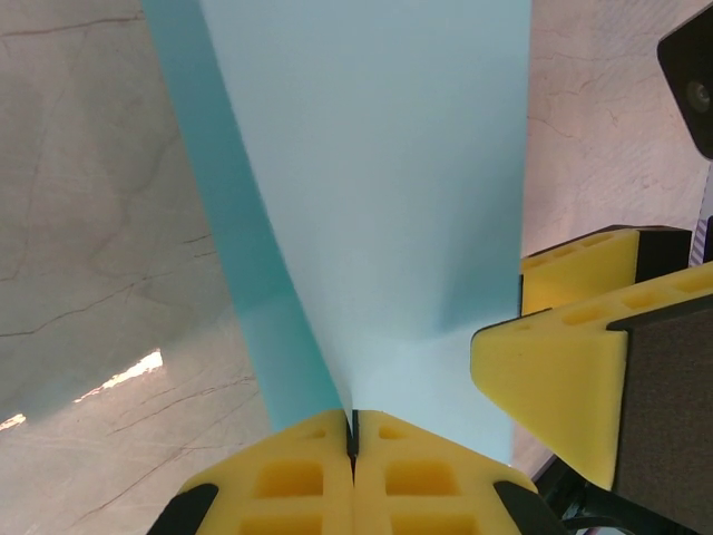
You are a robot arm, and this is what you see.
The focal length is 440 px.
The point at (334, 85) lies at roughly 11 centimeters from the camera.
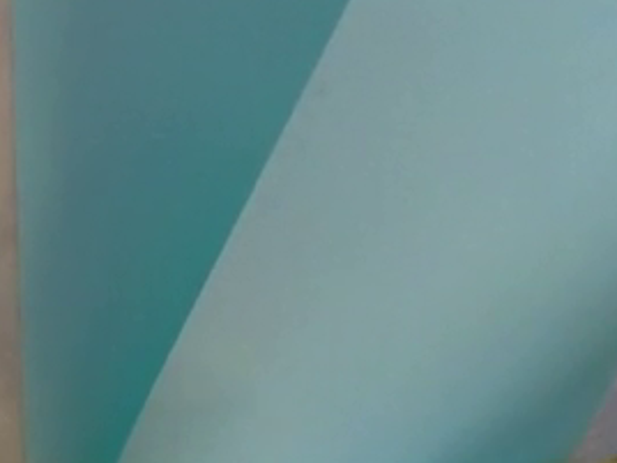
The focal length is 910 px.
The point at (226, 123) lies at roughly 9 centimeters from the camera.
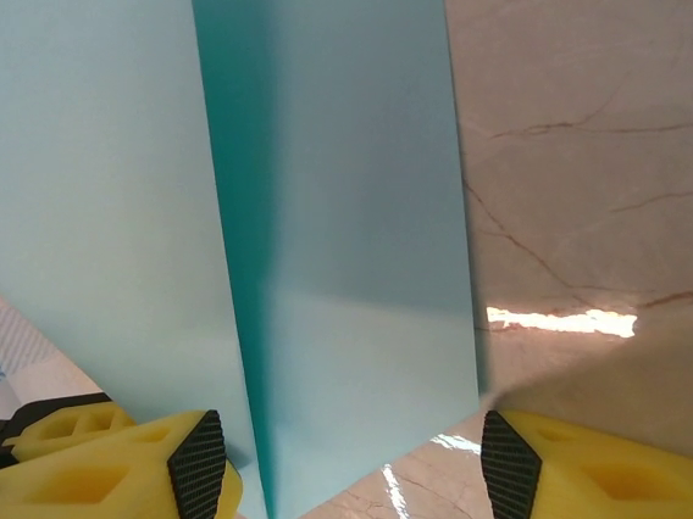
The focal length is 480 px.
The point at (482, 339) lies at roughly 9 centimeters from the camera.
